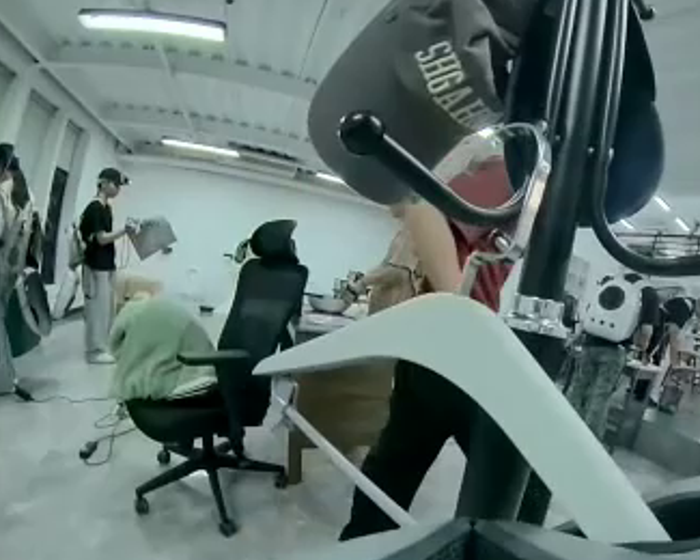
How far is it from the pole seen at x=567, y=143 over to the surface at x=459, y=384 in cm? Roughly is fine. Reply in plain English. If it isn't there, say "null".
The pole seen at x=567, y=143 and the surface at x=459, y=384 sit about 18 centimeters from each other.
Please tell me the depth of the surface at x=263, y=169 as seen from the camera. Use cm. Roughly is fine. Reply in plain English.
The surface at x=263, y=169 appears at a camera distance of 535 centimeters.
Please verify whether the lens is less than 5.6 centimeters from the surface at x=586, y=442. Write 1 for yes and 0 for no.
0
